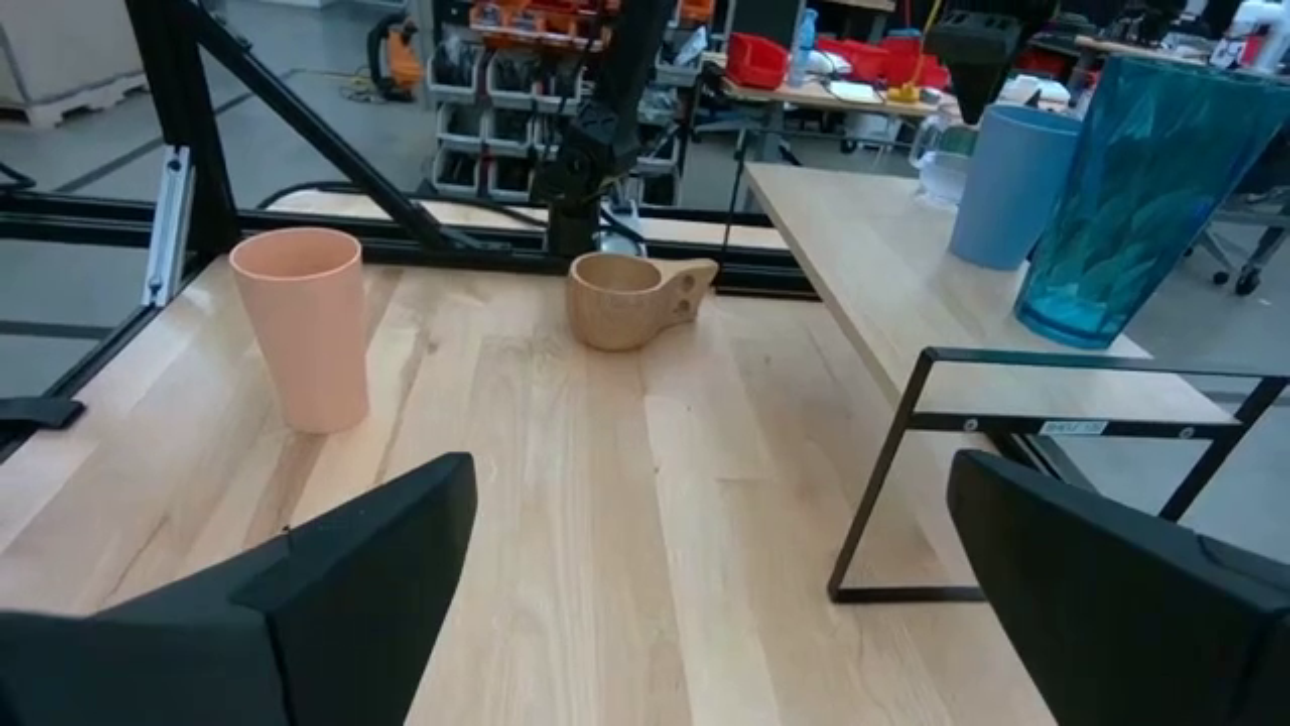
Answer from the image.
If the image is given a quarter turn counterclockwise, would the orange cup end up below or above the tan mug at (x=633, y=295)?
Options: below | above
below

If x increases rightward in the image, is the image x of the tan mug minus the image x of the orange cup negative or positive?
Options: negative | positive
positive

